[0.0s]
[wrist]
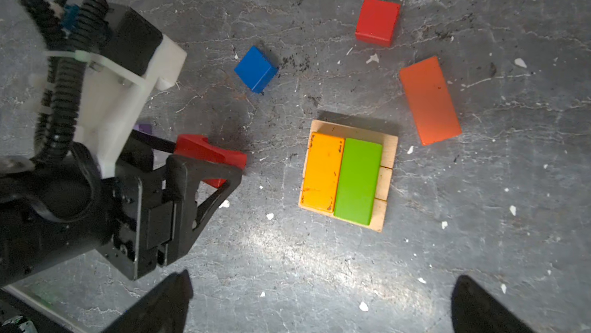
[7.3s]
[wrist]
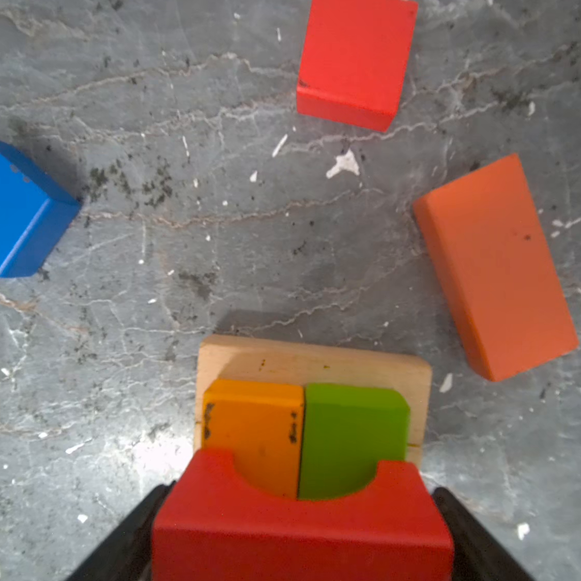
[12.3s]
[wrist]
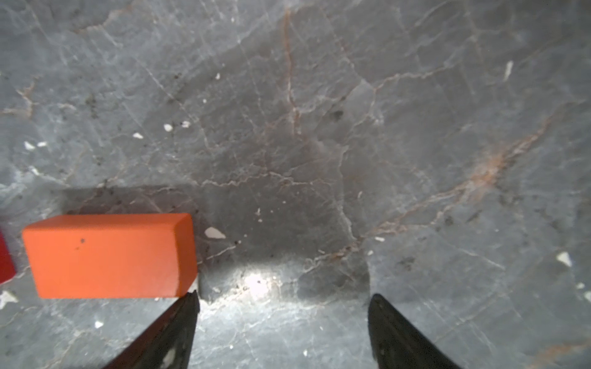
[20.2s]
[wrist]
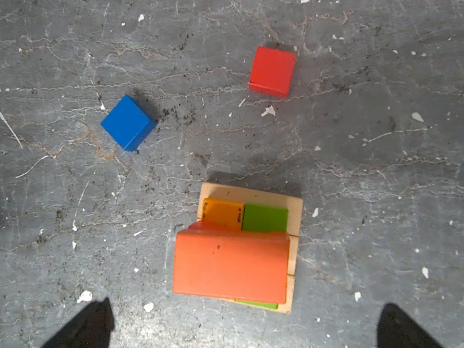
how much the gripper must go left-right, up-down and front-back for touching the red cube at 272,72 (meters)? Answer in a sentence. Seen from the gripper's frame, the fingertips reach the red cube at 272,72 by moving 0.024 meters right, 0.029 meters up and 0.164 meters forward.
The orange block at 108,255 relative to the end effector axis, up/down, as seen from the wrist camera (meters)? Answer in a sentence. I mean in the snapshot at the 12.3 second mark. On the wrist cam picture, the orange block at 108,255 is away from where the fingers aim, vertically, by 0.028 meters up.
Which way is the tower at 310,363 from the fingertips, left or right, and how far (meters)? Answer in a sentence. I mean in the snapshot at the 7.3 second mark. The lateral offset of the tower at 310,363 from the gripper fingertips is 0.004 meters right.
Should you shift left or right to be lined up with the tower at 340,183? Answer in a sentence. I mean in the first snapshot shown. Measured against the claw, the tower at 340,183 lies right.
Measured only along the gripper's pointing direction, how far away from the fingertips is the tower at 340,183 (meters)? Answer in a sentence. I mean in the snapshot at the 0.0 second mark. Along the tool axis, the tower at 340,183 sits beyond the tool tip by 0.113 meters.
